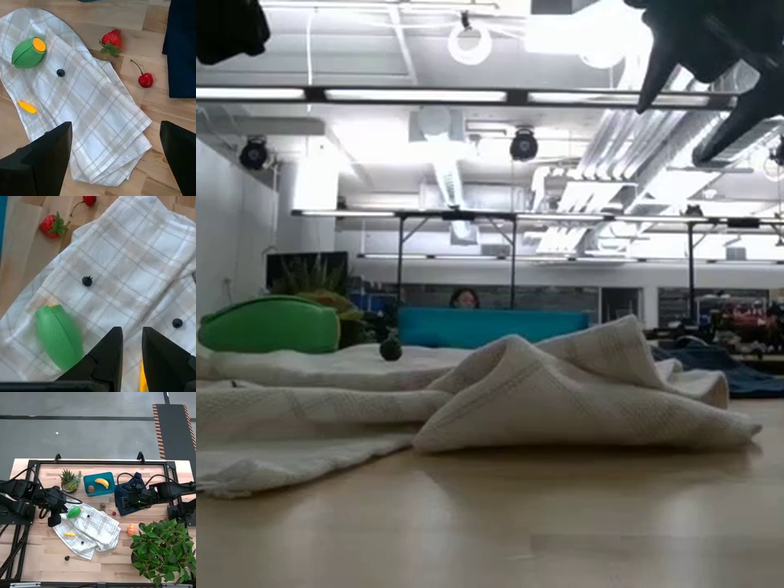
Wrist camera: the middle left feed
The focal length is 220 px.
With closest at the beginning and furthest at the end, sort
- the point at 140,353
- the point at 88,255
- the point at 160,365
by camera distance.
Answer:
the point at 160,365
the point at 140,353
the point at 88,255

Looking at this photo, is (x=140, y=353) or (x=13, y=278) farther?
(x=13, y=278)

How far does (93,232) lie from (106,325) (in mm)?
142

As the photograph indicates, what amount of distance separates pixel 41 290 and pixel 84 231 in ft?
0.397

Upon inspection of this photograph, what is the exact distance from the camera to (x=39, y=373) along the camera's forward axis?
279mm

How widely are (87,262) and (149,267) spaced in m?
0.098

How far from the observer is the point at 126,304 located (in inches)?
12.69

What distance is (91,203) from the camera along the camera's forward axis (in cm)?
37.7

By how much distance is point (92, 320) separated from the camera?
0.305m

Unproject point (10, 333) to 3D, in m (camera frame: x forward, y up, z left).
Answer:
(0.297, -0.052, 0.114)

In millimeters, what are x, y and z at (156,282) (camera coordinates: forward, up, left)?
(335, 17, -91)

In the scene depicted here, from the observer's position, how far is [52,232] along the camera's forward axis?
13.70 inches

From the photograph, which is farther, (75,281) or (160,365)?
(75,281)

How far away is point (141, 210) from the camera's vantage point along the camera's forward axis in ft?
1.196

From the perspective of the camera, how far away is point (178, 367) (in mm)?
64

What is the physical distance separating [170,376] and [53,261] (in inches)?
11.52

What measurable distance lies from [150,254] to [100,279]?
9.4 centimetres

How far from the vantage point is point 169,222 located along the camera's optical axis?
365 millimetres

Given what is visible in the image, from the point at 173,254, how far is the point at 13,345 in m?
0.269

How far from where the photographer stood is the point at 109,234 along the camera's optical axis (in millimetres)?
345

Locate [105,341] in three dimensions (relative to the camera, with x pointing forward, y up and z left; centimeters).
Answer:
(8.6, -1.9, -0.3)

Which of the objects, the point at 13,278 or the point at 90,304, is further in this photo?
the point at 13,278

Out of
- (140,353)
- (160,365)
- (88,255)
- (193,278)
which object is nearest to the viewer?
(160,365)
